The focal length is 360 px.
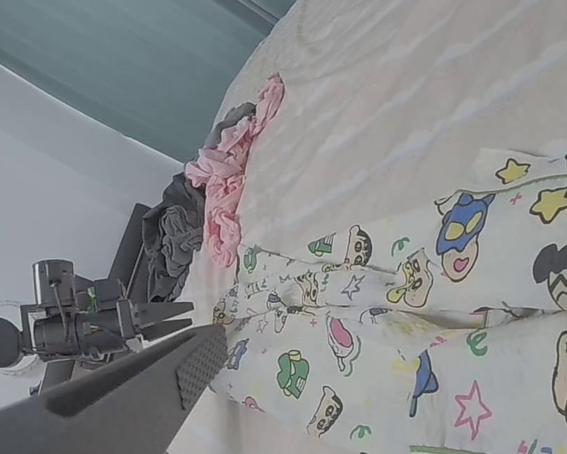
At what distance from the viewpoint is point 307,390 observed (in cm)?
32.7

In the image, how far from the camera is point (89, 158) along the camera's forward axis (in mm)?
2650

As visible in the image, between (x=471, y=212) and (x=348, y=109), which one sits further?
(x=348, y=109)

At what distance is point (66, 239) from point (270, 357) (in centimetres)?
262.7

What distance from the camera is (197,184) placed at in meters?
0.93

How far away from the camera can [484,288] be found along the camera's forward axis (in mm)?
164

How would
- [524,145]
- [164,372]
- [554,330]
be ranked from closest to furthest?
[164,372] → [554,330] → [524,145]

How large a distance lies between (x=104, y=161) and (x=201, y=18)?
1.46 m

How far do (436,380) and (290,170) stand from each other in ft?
1.37

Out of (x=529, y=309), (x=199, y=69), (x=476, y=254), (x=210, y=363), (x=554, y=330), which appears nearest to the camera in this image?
(x=210, y=363)

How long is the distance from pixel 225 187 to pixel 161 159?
2297mm

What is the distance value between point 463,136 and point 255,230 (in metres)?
0.40

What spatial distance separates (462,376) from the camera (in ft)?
0.55

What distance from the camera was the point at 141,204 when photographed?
278.2 cm

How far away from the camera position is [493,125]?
23.5 cm

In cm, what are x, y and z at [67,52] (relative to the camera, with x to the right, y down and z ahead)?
(-146.6, -102.3, 212.7)

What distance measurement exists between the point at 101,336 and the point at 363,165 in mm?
374

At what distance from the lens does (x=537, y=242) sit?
0.14 meters

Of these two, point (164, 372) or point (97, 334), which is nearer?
point (164, 372)

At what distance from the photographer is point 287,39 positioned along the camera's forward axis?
1.05 m

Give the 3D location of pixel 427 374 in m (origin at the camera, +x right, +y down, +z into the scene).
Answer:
(0.075, 0.085, 0.190)

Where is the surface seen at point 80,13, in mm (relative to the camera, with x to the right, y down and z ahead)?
(-1244, -1125, 1831)

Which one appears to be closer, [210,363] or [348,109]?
[210,363]
